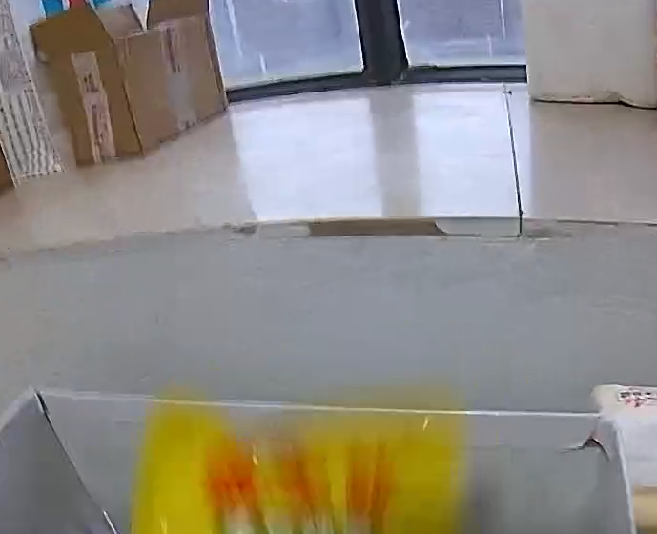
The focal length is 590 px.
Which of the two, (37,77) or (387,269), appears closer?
(387,269)

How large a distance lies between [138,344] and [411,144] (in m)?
0.305

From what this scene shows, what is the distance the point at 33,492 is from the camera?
274 millimetres

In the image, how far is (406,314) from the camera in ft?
1.324

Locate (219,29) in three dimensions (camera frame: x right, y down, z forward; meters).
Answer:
(-0.180, -0.412, 0.934)

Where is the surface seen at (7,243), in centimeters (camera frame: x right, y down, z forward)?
(-31.0, -3.6, 51.2)

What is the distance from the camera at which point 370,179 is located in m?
0.461

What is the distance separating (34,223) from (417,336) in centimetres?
39.9

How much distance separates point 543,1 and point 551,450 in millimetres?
581

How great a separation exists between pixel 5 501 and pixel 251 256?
234 mm

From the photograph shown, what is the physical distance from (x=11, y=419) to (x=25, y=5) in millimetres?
645

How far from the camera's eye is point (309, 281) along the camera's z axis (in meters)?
0.413

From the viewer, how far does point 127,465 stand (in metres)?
0.288

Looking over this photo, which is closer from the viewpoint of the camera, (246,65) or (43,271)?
(43,271)

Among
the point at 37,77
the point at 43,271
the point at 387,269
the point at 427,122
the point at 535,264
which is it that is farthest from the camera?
the point at 37,77

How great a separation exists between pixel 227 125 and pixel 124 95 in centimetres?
15.1

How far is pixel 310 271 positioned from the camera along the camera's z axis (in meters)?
0.410

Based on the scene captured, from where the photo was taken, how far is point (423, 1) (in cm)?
84.0

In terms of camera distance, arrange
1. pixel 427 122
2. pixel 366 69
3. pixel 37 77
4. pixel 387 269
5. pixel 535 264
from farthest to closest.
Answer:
1. pixel 366 69
2. pixel 37 77
3. pixel 427 122
4. pixel 387 269
5. pixel 535 264

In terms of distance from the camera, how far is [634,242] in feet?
1.105

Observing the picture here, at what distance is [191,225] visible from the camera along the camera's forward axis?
1.412 ft

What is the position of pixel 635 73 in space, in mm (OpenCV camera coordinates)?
(355, -246, 605)

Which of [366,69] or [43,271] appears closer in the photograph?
[43,271]
